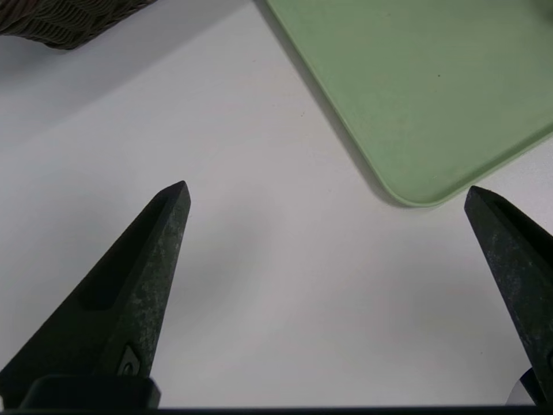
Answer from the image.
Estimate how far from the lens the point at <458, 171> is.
11.1 in
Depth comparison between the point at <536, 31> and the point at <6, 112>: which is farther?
the point at <6, 112>
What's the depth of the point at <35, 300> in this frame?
12.3 in
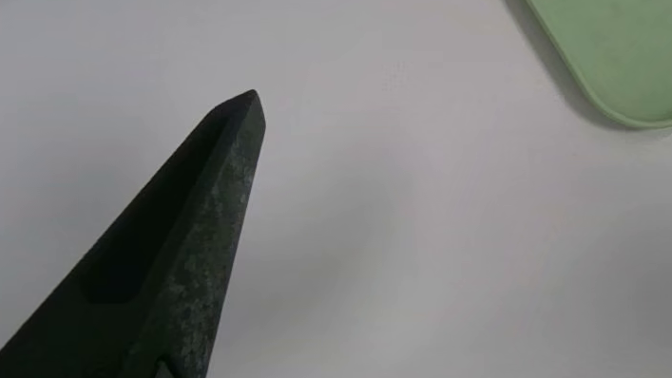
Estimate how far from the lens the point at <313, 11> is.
11.8 in
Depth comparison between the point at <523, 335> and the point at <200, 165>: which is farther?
the point at <523, 335>
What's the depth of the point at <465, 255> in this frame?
10.9 in
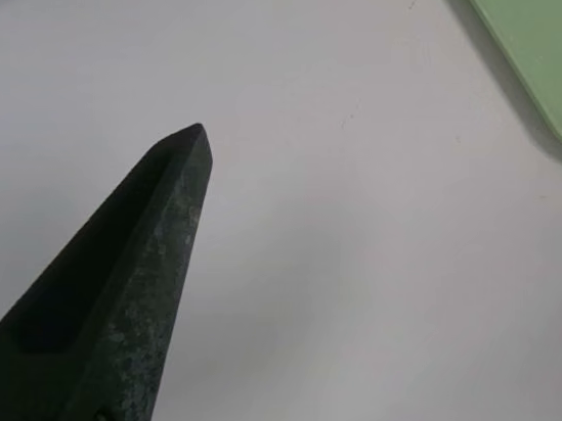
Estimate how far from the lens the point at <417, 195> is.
11.2 in
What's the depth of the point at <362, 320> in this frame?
11.3 in
